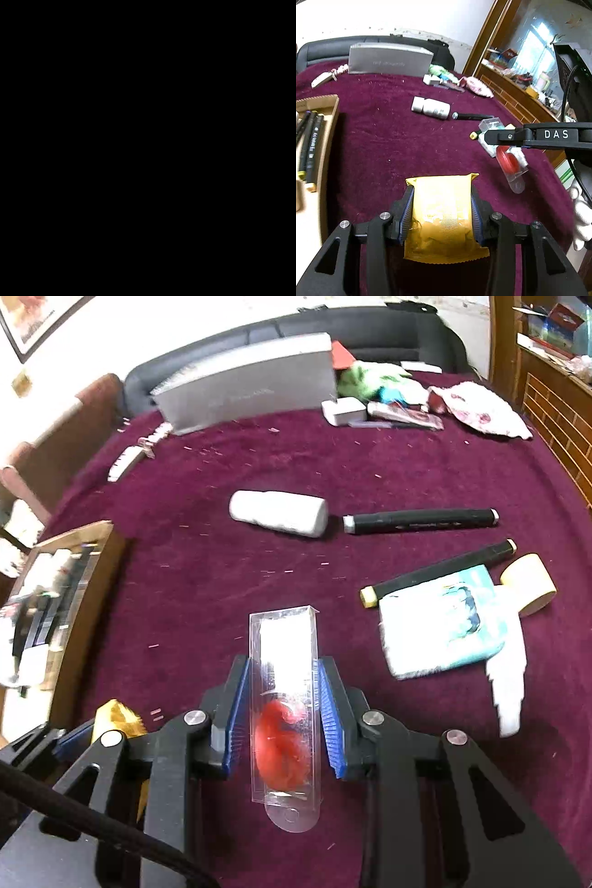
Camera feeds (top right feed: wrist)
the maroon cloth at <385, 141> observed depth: 7.9 inches.
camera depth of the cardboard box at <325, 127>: 6.6 inches.
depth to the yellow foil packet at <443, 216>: 3.5 inches.
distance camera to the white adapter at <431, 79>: 16.3 inches.
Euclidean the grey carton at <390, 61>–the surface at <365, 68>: 3.3 inches.
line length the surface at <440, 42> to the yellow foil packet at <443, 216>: 68.1 inches.
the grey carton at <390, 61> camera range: 14.4 inches.
